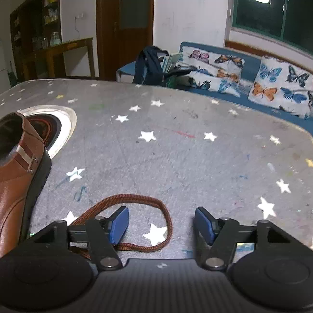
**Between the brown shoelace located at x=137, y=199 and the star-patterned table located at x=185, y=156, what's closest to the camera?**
The brown shoelace is closer.

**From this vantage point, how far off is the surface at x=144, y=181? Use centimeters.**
It's roughly 20.0 centimeters from the lens.

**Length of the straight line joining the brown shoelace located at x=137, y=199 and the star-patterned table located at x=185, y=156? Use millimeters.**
About 93 millimeters apart.

